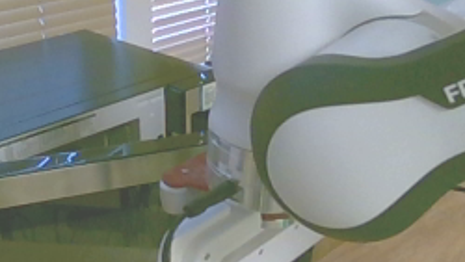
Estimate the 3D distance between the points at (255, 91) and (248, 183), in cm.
6.6
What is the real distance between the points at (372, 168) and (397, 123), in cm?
2.4
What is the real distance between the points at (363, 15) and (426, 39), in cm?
4.8
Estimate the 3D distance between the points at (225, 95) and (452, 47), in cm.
18.3
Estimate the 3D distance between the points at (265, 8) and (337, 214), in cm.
14.0
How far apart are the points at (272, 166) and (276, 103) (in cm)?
3.2
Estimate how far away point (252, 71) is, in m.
0.459
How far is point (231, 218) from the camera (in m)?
0.501
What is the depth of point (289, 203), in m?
0.382
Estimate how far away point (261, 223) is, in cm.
52.3
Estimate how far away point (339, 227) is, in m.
0.372
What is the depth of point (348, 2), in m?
0.437
